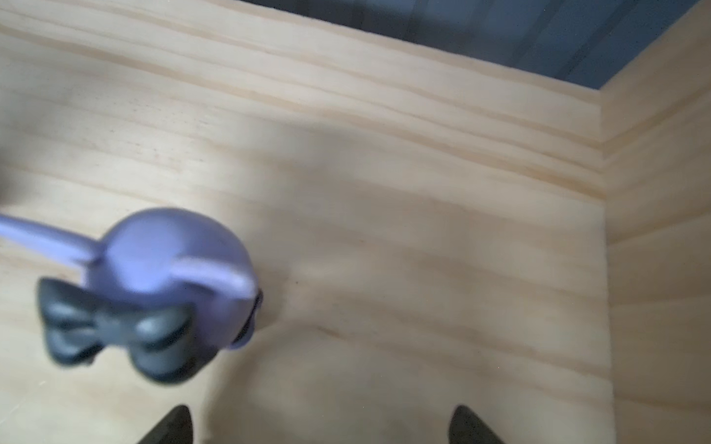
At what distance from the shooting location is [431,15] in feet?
1.099

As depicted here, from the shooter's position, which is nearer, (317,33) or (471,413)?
(471,413)

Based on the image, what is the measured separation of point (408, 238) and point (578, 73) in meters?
0.364

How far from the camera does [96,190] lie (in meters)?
0.114

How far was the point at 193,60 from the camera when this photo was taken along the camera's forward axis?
0.454ft

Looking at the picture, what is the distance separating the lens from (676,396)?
0.103m

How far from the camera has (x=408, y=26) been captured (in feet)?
1.142

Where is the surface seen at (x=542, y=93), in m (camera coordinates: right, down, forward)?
(0.082, -0.053, 0.159)

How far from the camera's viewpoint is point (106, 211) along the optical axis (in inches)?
4.41

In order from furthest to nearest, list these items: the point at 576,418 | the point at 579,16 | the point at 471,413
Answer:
the point at 579,16
the point at 576,418
the point at 471,413

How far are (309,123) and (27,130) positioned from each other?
11.0cm

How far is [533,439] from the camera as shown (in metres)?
0.111

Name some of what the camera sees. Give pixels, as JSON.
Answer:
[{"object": "lavender figurine", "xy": [169, 276]}]

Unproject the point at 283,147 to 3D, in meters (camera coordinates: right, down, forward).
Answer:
(-0.030, -0.028, 0.131)

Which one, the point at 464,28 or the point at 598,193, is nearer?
the point at 598,193

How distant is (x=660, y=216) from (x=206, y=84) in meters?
0.173

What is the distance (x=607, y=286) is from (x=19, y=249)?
0.211 m

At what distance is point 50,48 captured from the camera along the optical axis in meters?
0.130
